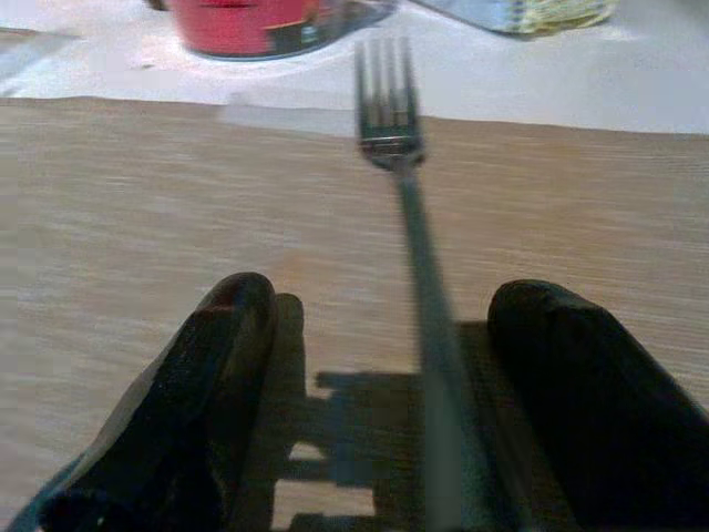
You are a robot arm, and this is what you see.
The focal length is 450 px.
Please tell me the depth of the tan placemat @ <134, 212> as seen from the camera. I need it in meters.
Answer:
around 0.146 meters
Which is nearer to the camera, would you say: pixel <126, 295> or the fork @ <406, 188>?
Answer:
pixel <126, 295>
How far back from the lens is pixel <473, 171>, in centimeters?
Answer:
around 15.5 centimeters
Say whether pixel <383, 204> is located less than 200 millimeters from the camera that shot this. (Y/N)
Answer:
Y
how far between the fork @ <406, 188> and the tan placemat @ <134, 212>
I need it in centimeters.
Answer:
around 9.1 centimeters
